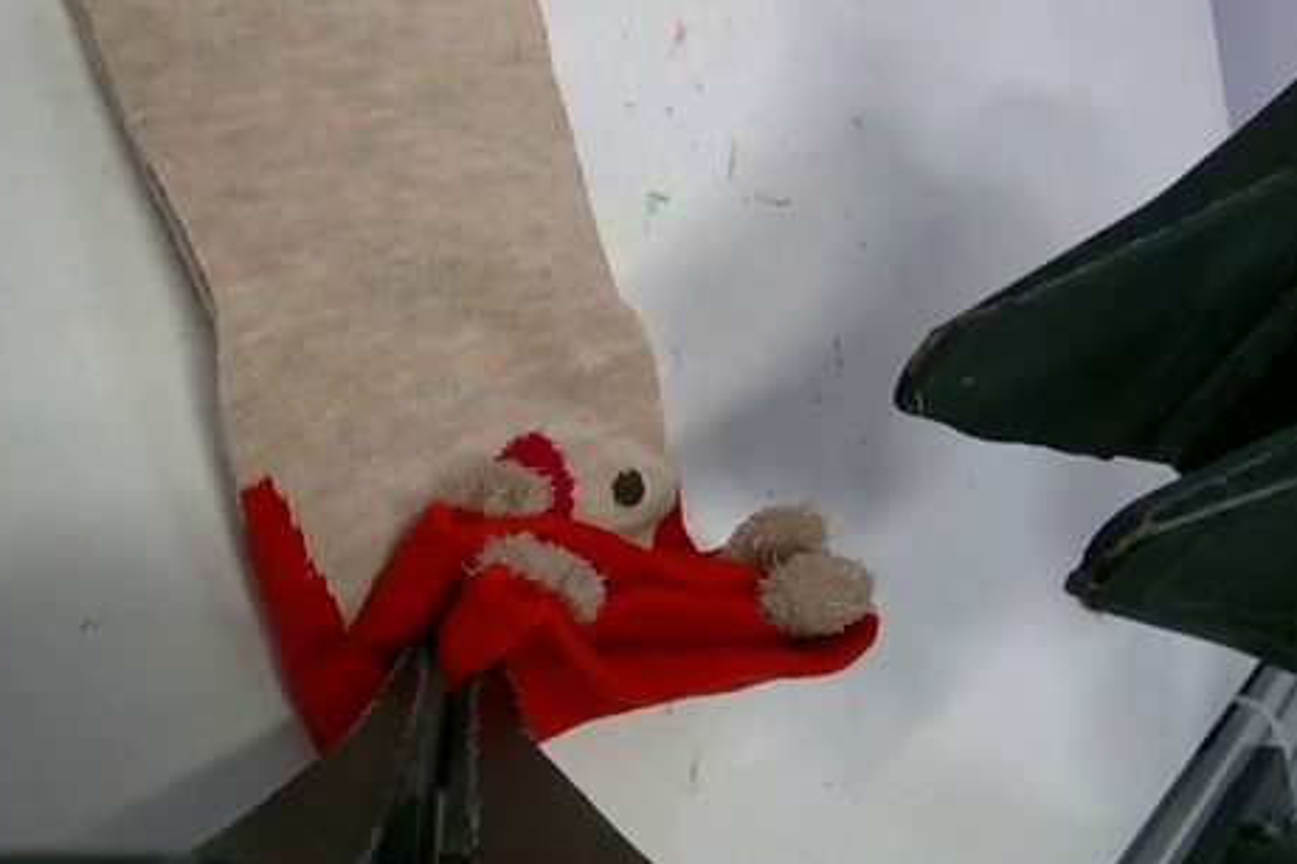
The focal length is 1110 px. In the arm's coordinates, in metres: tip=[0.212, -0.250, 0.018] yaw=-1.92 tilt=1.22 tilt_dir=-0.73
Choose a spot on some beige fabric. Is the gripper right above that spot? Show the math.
Beige fabric: pixel (316, 29)
Going straight down, the gripper lands at: (458, 672)
Gap right in the image ~ -0.025 m
Gap up in the image ~ 0.087 m
Image right, in the arm's axes = (cos(yaw), sin(yaw)) = (cos(-1.92), sin(-1.92)) = (-0.342, -0.940)
Image up, in the arm's axes = (-sin(yaw), cos(yaw)) = (0.940, -0.342)
Move = gap right * image right + gap up * image up = -0.025 * (-0.342, -0.940) + 0.087 * (0.940, -0.342) = (0.090, -0.006) m
Goal = tip + move = (0.212, -0.250) + (0.090, -0.006) = (0.302, -0.256) m
Length of the move = sqrt(0.090**2 + (-0.006)**2) = 0.090 m
Lined up (within 0.02 m)? 0.090 >= 0.02, so no
